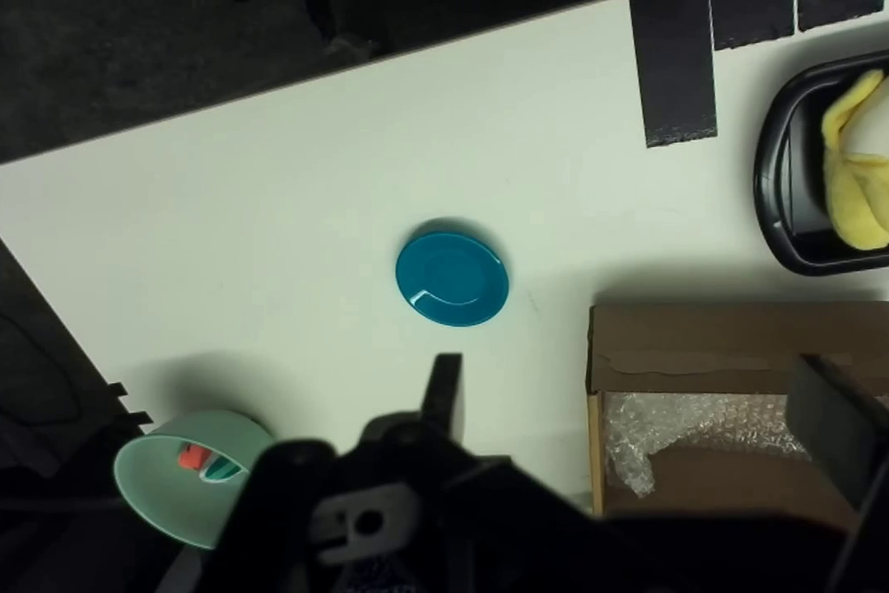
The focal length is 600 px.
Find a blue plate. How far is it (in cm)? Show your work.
Position in the image: (453, 275)
Endpoints: (396, 278), (509, 278)
Size in the image = 509 - 396 = 113 px
True size ≈ 10.0 cm
Distance = focal length * true size / size in the image = 600 * 10.0 / 113 = 53.1 cm
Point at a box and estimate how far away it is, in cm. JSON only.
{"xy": [742, 334], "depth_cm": 45.5}
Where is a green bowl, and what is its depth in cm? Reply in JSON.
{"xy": [159, 490], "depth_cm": 64.1}
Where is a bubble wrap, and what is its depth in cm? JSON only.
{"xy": [673, 421], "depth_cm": 49.7}
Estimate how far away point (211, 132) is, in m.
0.483
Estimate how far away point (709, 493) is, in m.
0.515
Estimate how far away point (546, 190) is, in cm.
47.3
